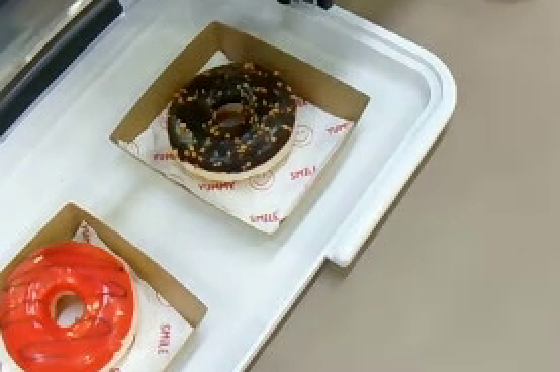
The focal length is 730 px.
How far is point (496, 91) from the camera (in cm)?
55.5
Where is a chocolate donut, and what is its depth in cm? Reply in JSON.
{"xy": [231, 120], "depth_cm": 51.7}
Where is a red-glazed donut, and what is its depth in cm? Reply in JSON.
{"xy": [55, 352], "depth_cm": 43.8}
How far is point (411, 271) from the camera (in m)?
0.492
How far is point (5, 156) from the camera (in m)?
0.544
